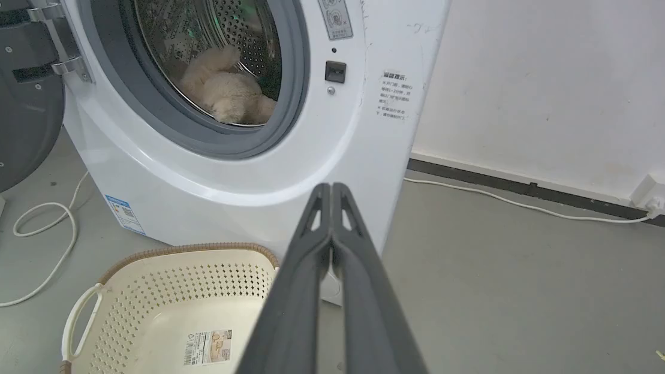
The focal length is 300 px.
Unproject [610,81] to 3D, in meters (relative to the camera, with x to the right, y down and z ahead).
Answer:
(0.643, -0.245, 0.679)

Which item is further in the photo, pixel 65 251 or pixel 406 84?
pixel 65 251

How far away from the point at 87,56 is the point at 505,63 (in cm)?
86.0

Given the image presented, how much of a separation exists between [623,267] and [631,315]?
14.0 centimetres

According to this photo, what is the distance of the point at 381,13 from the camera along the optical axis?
0.280 meters

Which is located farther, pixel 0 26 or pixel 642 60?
pixel 642 60

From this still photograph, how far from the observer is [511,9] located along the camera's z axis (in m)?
0.665

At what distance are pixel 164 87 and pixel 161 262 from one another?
32.6cm

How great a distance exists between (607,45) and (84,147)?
1.126m

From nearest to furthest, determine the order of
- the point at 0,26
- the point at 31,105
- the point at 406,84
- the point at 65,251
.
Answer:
the point at 406,84, the point at 0,26, the point at 31,105, the point at 65,251

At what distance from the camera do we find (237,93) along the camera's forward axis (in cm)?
58.8

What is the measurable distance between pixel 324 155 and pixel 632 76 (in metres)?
0.763

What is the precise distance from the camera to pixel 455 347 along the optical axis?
59.2 centimetres

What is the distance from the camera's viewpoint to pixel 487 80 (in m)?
0.763

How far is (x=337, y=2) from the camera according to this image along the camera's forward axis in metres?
0.302

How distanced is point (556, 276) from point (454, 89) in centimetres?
53.7

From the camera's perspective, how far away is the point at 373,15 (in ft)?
0.927

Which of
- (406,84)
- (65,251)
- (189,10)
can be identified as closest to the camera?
(406,84)

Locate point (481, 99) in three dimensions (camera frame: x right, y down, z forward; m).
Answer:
(0.390, -0.233, 0.793)

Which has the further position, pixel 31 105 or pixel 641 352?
pixel 641 352

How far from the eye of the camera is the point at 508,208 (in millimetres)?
867

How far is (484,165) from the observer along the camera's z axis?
893 mm

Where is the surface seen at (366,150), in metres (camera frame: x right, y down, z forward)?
(0.040, -0.046, 0.369)
